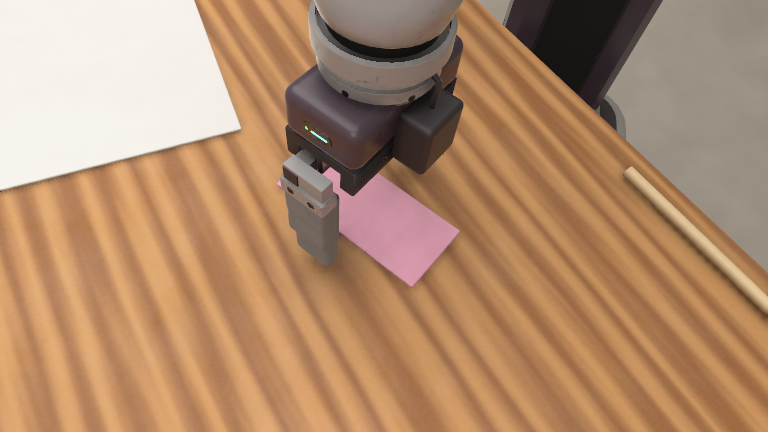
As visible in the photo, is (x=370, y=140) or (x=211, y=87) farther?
(x=211, y=87)

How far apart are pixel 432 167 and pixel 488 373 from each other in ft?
0.540

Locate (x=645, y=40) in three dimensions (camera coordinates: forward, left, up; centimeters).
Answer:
(170.0, -83.4, 56.0)

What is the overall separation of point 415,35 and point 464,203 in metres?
0.205

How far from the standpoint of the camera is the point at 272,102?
0.446 m

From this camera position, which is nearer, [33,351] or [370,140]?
[370,140]

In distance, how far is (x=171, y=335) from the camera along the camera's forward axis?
0.338 m

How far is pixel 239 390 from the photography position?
0.324 metres

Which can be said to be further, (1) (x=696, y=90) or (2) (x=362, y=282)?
(1) (x=696, y=90)

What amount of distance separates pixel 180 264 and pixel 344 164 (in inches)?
6.47

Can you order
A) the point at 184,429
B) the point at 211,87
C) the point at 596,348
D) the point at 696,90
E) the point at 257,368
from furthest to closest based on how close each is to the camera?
the point at 696,90
the point at 211,87
the point at 596,348
the point at 257,368
the point at 184,429

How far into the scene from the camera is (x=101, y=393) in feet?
1.039

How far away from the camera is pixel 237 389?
0.324m

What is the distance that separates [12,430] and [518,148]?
15.49 inches

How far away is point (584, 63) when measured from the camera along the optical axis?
40.72 inches

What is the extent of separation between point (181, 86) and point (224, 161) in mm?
86

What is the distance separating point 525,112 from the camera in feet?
1.522

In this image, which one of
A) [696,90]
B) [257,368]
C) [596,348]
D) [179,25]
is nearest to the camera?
[257,368]

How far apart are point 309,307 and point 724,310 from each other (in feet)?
0.960

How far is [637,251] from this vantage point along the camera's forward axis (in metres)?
0.399

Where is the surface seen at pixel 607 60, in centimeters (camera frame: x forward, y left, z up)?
(101.8, -42.7, 29.7)

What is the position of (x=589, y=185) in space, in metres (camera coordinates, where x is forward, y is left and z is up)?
(0.428, -0.165, 0.024)

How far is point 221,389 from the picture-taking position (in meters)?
0.323
